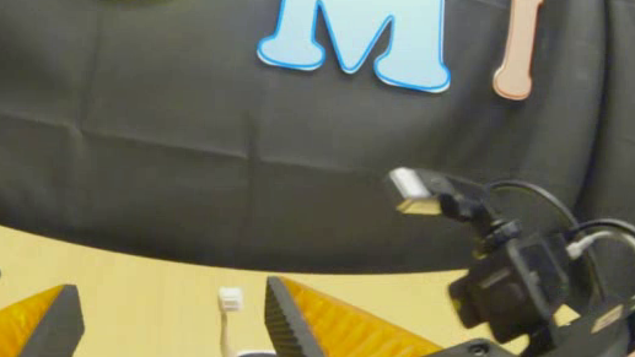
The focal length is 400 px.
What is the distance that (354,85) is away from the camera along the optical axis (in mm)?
784

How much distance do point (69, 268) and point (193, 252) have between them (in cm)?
29.5

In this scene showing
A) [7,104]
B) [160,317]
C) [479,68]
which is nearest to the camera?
[160,317]

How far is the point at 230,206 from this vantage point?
77.7 cm

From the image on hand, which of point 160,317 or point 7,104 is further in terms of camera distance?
point 7,104

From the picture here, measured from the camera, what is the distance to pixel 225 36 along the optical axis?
68.2cm

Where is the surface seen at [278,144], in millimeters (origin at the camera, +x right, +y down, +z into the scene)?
(-77, -77, 770)

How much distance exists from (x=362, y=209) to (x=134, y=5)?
2.211 ft

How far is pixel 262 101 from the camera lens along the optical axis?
0.737 m

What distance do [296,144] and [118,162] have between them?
35.4 centimetres

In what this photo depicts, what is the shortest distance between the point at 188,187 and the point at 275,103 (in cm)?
25.2

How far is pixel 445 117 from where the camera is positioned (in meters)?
0.866

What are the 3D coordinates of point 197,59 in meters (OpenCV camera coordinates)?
(-0.219, -0.253, 0.677)

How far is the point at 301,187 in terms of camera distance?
810 millimetres

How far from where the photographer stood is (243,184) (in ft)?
2.534

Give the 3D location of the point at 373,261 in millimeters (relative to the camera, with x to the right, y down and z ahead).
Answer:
(146, 225, 924)

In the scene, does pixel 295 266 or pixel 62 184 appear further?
pixel 295 266

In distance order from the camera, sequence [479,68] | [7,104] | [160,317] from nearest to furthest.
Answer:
1. [160,317]
2. [7,104]
3. [479,68]

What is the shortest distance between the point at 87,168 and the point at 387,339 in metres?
0.726

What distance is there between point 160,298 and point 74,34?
568 millimetres

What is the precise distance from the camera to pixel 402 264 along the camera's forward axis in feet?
3.137

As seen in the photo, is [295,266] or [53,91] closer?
[53,91]

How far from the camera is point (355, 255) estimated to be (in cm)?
90.2
